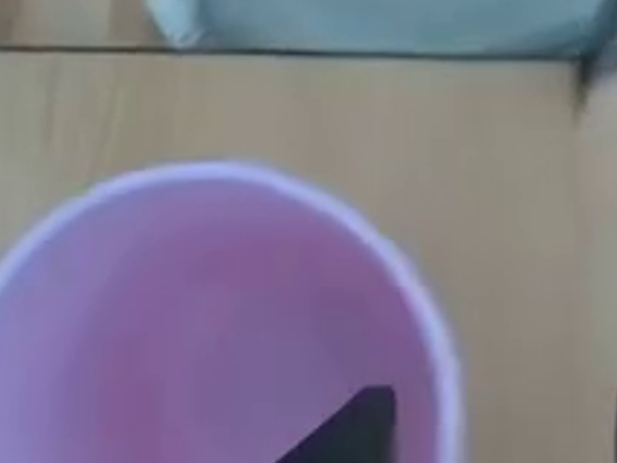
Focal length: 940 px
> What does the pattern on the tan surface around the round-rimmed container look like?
It looks like faint, light wood grain.
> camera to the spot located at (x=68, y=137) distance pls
26.0 cm.
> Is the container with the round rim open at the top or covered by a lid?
It is open at the top, with no lid.
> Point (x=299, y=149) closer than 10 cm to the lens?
No.
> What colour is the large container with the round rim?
Pinkish purple (lilac)
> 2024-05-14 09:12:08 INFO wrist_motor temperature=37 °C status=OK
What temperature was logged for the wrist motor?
37 °C
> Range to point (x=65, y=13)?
31.5 cm.
